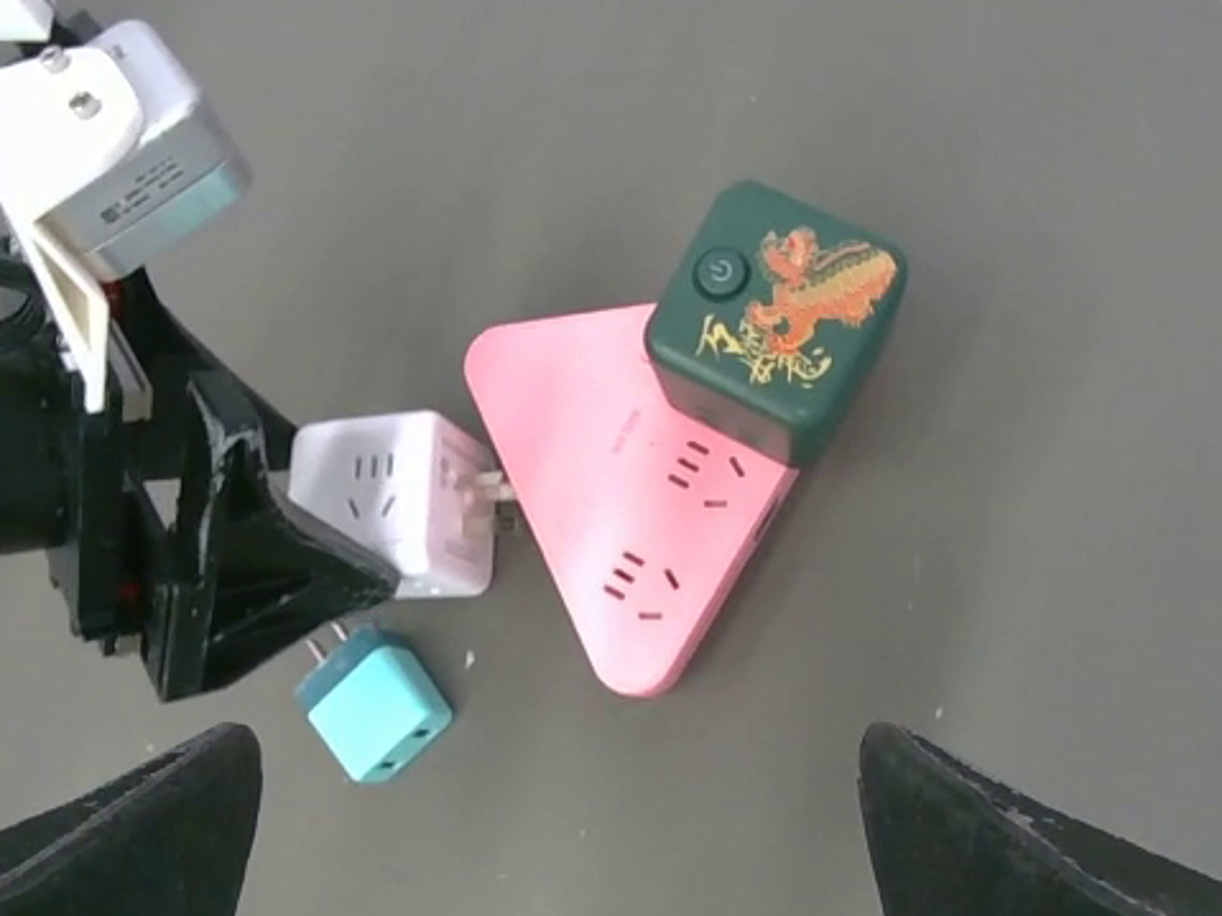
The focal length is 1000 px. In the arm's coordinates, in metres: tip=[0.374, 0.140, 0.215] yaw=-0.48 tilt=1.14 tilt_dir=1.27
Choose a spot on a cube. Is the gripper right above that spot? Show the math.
Cube: at (394, 498)
Where the gripper would land: (780, 804)
Offset right in the picture ≈ -0.117 m
Offset up in the picture ≈ 0.100 m
Picture right, in the arm's axes = (cos(yaw), sin(yaw)) = (cos(-0.48), sin(-0.48)) = (0.887, -0.462)
Picture up, in the arm's axes = (-sin(yaw), cos(yaw)) = (0.462, 0.887)
Move = offset right × picture right + offset up × picture up = -0.117 × (0.887, -0.462) + 0.100 × (0.462, 0.887) = (-0.058, 0.143) m
New position = tip + move = (0.374, 0.140) + (-0.058, 0.143) = (0.316, 0.283) m
Distance to move = √((-0.058)² + 0.143²) = 0.154 m
Lined up (within 0.02 m)? 0.154 ≥ 0.02, so no
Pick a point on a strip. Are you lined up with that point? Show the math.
Strip: at (623, 511)
Where the gripper would land: (780, 804)
Offset right in the picture ≈ -0.042 m
Offset up in the picture ≈ 0.093 m
Picture right, in the arm's axes = (cos(yaw), sin(yaw)) = (cos(-0.48), sin(-0.48)) = (0.887, -0.462)
Picture up, in the arm's axes = (-sin(yaw), cos(yaw)) = (0.462, 0.887)
Move = offset right × picture right + offset up × picture up = -0.042 × (0.887, -0.462) + 0.093 × (0.462, 0.887) = (0.006, 0.102) m
New position = tip + move = (0.374, 0.140) + (0.006, 0.102) = (0.380, 0.242) m
Distance to move = √(0.006² + 0.102²) = 0.102 m
Lined up (within 0.02 m)? 0.102 ≥ 0.02, so no
